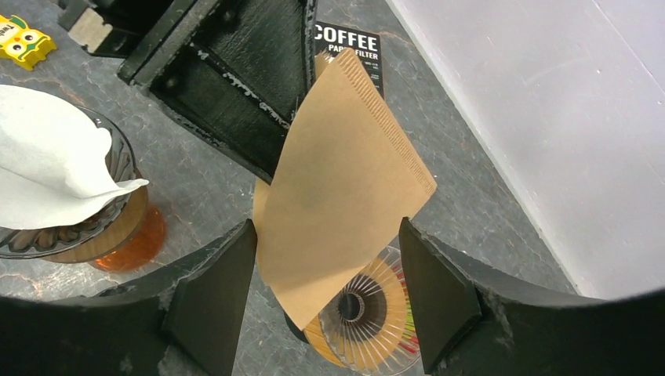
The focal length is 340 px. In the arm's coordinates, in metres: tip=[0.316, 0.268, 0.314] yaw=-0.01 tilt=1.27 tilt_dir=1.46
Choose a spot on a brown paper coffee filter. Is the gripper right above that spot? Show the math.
Brown paper coffee filter: at (354, 183)
Where the gripper would land: (320, 232)
Offset right in the picture ~ 0.012 m
Offset up in the picture ~ 0.021 m
Picture right, in the arm's axes = (cos(yaw), sin(yaw)) = (cos(-0.01), sin(-0.01)) = (1.000, -0.010)
Picture up, in the arm's axes = (-sin(yaw), cos(yaw)) = (0.010, 1.000)
Move = offset right * picture right + offset up * picture up = 0.012 * (1.000, -0.010) + 0.021 * (0.010, 1.000) = (0.012, 0.021) m
Target = tip + move = (0.316, 0.268) + (0.012, 0.021) = (0.328, 0.289) m
Length of the move = sqrt(0.012**2 + 0.021**2) = 0.024 m
Lined up (within 0.02 m)? 0.024 >= 0.02, so no
